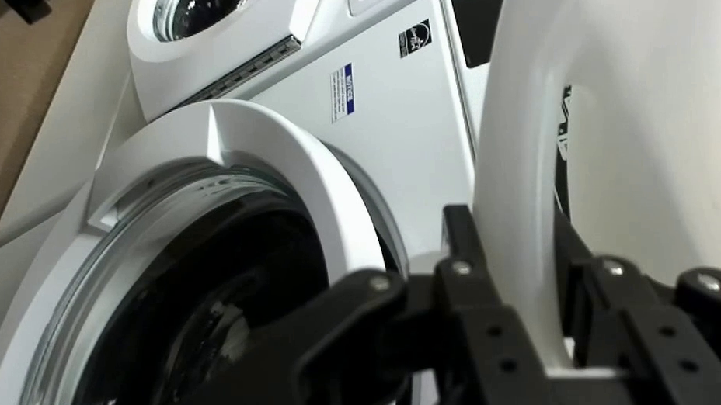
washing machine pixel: [396, 120]
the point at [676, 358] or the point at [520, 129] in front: The point at [676, 358].
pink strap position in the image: Not in the image.
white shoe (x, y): No white shoe in this image.
